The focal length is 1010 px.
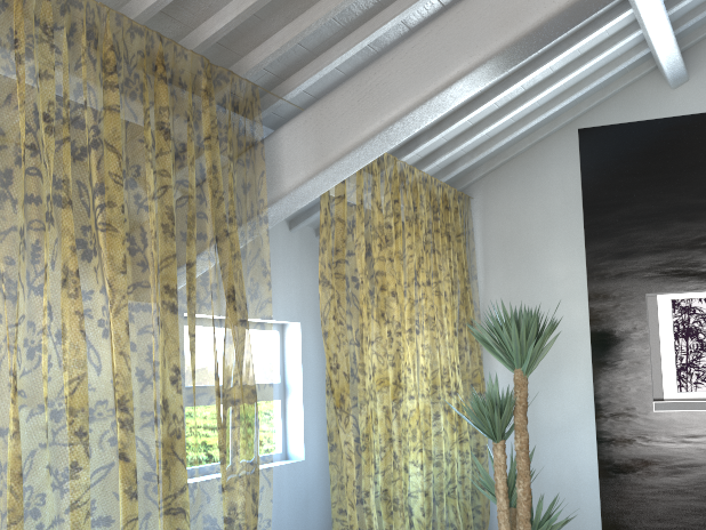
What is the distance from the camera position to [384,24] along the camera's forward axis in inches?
191

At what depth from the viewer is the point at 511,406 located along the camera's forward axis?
4.53 meters

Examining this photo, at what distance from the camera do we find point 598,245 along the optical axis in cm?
578

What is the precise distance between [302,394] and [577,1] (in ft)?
11.4

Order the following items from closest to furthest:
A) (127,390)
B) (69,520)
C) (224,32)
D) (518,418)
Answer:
1. (224,32)
2. (518,418)
3. (69,520)
4. (127,390)

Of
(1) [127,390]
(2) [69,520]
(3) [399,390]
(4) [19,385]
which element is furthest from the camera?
(3) [399,390]

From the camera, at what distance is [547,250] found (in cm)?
758

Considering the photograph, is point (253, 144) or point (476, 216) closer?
point (476, 216)

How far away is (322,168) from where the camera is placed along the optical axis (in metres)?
4.73

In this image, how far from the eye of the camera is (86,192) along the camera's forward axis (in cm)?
841

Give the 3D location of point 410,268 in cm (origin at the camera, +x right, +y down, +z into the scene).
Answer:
(111, 8, 1959)

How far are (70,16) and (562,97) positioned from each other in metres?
3.45

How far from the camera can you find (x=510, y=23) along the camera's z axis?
4.42 m

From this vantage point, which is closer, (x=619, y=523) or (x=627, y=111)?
(x=619, y=523)

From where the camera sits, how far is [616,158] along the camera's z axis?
19.0 feet

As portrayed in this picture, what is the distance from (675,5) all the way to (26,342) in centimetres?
521

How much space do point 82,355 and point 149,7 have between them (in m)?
8.57

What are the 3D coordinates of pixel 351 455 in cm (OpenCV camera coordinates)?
(-3, 280, 1493)

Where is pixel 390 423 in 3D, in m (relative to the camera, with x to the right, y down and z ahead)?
(0.63, 2.70, 17.33)

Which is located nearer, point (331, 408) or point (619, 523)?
point (619, 523)

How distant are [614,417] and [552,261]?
208cm

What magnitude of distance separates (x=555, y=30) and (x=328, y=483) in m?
3.84

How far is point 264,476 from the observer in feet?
30.8
